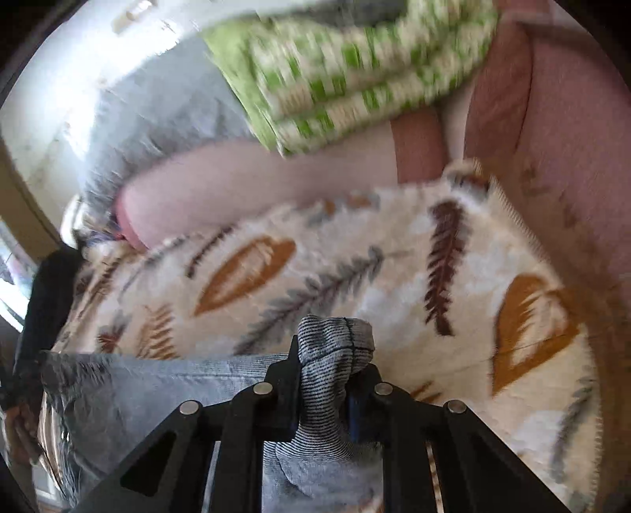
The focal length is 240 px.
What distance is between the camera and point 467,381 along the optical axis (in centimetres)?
18.0

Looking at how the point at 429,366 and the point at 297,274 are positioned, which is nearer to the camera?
the point at 429,366

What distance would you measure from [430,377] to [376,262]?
147 mm

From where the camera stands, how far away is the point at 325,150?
1.167ft

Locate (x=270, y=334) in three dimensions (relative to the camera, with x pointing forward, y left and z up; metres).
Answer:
(0.269, 0.055, -0.065)

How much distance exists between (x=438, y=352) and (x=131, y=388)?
362mm

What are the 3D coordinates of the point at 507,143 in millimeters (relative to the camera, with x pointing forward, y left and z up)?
(295, -348, 248)

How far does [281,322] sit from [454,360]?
0.190 metres

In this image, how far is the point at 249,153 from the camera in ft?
1.207

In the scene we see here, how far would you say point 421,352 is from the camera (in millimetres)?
211

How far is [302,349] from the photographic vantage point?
9.6 cm

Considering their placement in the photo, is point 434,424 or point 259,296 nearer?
point 434,424

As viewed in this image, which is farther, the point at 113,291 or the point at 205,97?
the point at 113,291

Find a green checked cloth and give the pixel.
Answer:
(347, 67)

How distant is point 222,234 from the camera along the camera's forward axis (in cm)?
43.4

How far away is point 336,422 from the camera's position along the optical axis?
0.284 ft

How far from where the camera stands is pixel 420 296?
0.247 metres

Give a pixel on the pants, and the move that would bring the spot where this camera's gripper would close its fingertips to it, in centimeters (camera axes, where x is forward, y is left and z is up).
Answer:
(335,339), offset (-3.4, -0.6, 1.1)

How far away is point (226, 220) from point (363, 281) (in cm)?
32.5
